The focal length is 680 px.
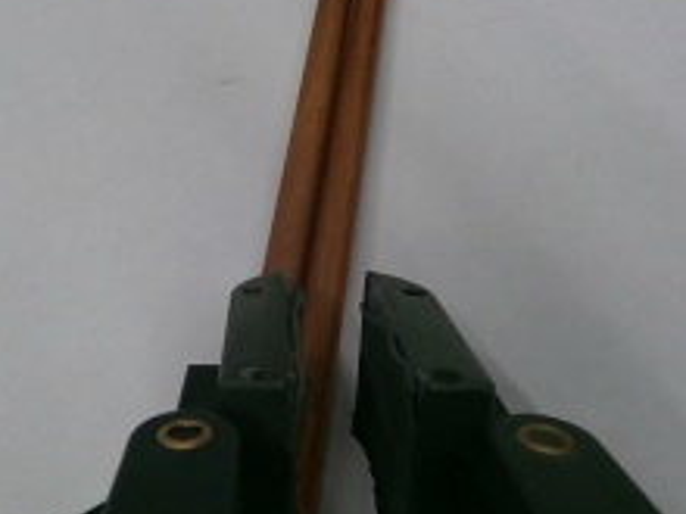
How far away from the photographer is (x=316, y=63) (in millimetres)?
139

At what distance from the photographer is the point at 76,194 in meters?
0.131

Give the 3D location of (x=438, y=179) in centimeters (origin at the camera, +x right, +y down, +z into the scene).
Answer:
(1.8, -1.5, 13.2)

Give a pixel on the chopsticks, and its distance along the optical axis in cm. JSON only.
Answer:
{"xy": [332, 104], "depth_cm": 13.7}

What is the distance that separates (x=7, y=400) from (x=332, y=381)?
0.200 feet

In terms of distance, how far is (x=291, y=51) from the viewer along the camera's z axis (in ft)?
0.476

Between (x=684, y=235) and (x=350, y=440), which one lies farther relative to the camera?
(x=684, y=235)

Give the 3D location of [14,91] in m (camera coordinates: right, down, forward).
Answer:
(-0.072, -0.037, 0.142)

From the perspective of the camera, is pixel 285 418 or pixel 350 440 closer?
pixel 285 418

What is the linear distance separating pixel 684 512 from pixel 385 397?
0.058 m

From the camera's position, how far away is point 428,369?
2.89 inches

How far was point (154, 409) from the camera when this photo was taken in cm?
11.3

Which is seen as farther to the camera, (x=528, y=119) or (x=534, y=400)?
(x=528, y=119)

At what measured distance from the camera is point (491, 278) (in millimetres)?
124

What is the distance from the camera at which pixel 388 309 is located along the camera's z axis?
0.086 m

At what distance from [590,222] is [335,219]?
0.150 feet

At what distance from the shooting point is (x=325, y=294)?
101mm
